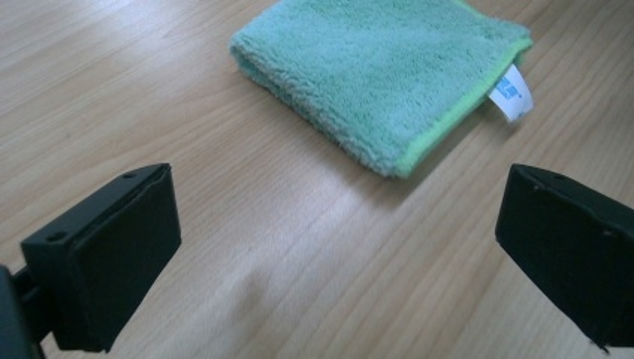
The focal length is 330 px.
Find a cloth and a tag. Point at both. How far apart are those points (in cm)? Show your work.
Cloth: pixel (382, 71), depth ≈ 17.1 cm
Tag: pixel (513, 93), depth ≈ 16.3 cm
Difference across the image ≈ 6.7 cm
Depth difference = 17.1 − 16.3 = 0.8 cm
Straight-line distance = √(difference across the image² + depth difference²) = √(6.7² + 0.8²) = 6.7 cm
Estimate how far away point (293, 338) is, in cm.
13.2
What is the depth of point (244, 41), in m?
0.18
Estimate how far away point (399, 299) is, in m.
0.14
